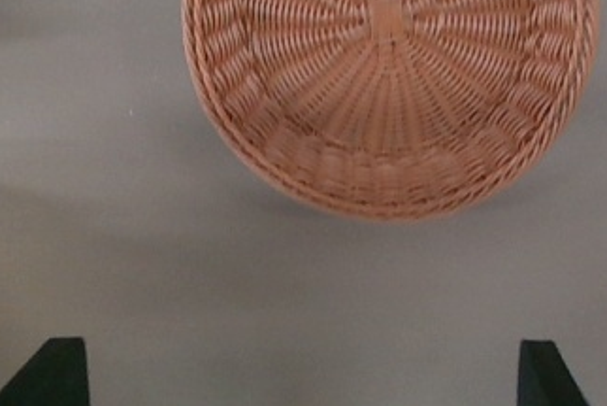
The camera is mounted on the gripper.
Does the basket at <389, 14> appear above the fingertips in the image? Yes.
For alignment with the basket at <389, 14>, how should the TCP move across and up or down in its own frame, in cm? Right by 3.4 cm / up by 6.3 cm.
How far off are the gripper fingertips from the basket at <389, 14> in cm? Around 41.4 cm.
